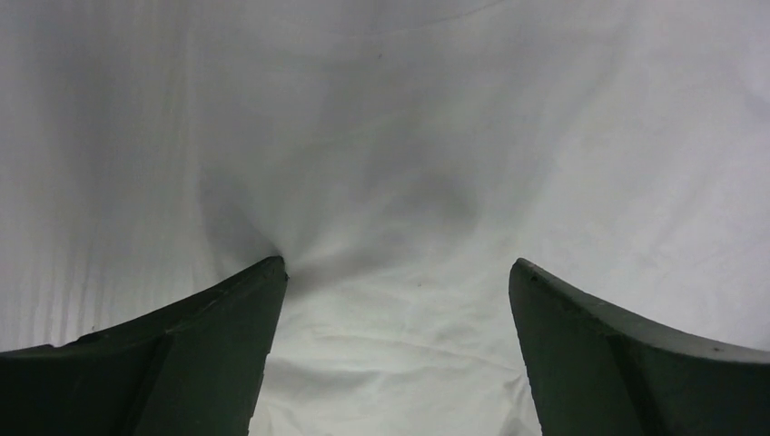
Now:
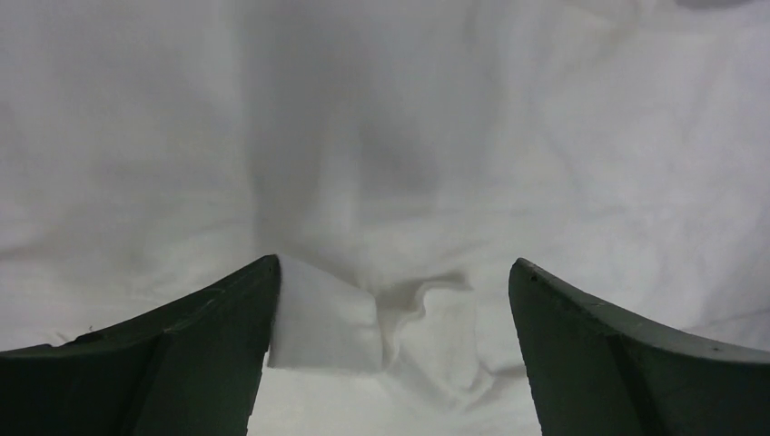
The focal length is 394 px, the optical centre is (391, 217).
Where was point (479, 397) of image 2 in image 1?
[671, 266]
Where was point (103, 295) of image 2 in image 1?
out of view
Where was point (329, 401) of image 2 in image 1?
[564, 205]
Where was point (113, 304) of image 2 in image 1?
out of view
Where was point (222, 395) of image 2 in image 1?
on the gripper
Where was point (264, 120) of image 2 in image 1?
out of view
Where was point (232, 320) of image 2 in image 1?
on the gripper
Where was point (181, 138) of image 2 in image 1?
out of view
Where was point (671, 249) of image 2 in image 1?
out of view
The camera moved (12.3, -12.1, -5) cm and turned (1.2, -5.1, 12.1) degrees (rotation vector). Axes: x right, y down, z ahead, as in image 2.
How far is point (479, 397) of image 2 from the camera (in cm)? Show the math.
Match in image 1: (671, 266)
Lens distortion: small
Without the rotation = (671, 266) rotated by (-1.2, 5.1, -12.1) degrees = (733, 210)
Parallax in x = 733 - 479 = 254 px
Pixels from centre = 733 - 391 = 342 px
Depth = (focal length * move right - pixels from centre * move ahead) / parallax = (394 * 12.3 - 342 * (-5)) / 254 = (4846.2 - (-1710)) / 254 = 6556.2 / 254 = 25.8 cm
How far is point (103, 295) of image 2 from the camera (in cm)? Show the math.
Match in image 1: out of view, so can't triangulate
Depth ≈ 15.2 cm
